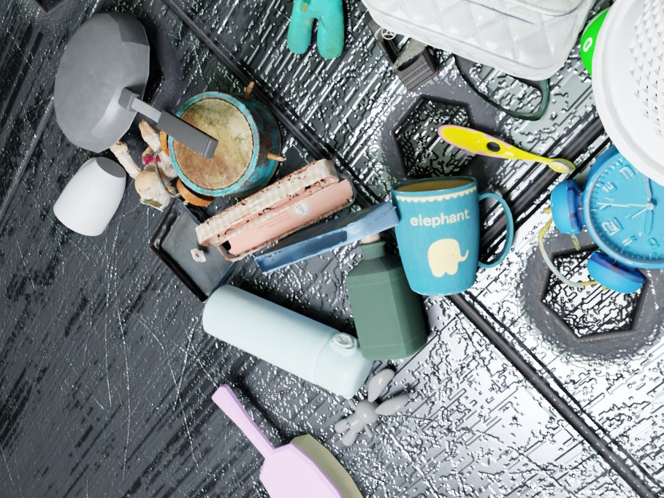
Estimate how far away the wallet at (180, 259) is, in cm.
84.5
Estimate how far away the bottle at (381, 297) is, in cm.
69.8
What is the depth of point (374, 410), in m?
0.739
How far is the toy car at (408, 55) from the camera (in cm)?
65.2
